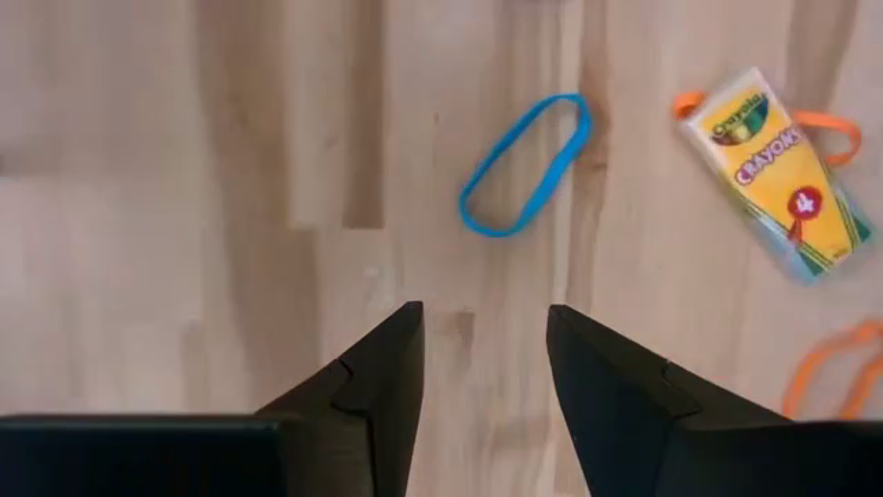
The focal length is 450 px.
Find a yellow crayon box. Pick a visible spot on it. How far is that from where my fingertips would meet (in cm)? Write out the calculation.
Where the fingertips would meet: at (486, 330), depth ≈ 11.0 cm
Yellow crayon box: at (780, 174), depth ≈ 19.3 cm
Forward = object depth - fingertip depth = 19.3 - 11.0 = 8.3 cm
Right of the fingertips ≈ 13.7 cm
Down from the fingertips ≈ -5.3 cm
Distance = √(forward² + right² + down²) = √(8.3² + 13.7² + (-5.3)²) = 16.9 cm
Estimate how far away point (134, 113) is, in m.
0.207
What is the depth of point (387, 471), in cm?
6.8
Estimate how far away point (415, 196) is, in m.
0.212
